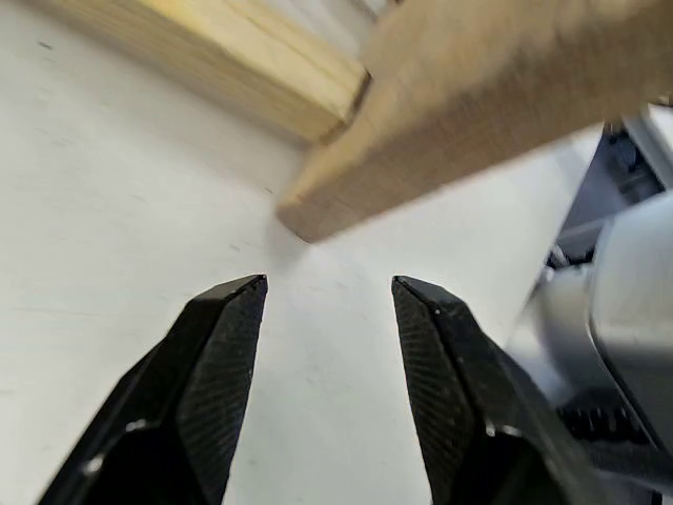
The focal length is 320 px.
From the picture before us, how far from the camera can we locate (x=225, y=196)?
133mm

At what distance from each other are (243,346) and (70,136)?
0.336 feet

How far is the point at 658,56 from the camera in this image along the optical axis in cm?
5.6

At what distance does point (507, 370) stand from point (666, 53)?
0.212 ft

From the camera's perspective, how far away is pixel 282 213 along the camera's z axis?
0.443 ft

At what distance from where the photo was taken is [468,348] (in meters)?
0.060

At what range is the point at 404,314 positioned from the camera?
3.32 inches

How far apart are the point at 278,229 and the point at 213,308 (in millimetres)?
77

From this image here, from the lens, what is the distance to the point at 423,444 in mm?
69

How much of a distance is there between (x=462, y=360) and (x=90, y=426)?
0.067 m

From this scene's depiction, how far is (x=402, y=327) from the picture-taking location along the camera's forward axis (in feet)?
0.281

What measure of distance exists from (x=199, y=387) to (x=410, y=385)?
0.160ft

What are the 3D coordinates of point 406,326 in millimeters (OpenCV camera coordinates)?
(18, 15, 83)

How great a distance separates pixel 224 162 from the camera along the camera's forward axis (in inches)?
5.35

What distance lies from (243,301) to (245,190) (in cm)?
7.4

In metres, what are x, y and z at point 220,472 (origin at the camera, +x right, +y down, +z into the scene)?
(-0.023, 0.041, 0.064)

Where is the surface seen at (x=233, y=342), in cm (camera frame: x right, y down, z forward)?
(-2.3, 1.7, 7.2)

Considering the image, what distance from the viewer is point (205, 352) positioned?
2.37 inches
